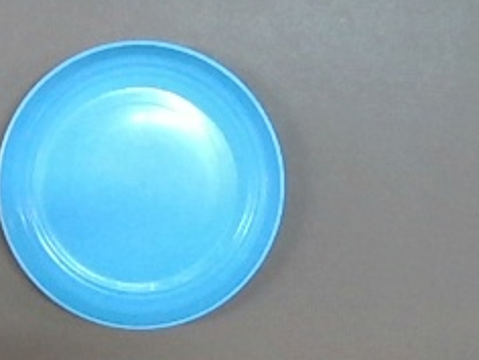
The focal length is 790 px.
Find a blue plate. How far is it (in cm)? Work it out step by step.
Location: (141, 163)
Endpoints: (140, 41), (140, 328)
Size in pixels = 328 - 41 = 287 px
Actual size ≈ 19.7 cm
Distance from the camera = focal length × actual size / size in pixels = 790 × 19.7 / 287 = 54.2 cm
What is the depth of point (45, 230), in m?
0.56
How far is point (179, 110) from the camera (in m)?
0.55
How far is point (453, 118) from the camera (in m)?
0.55
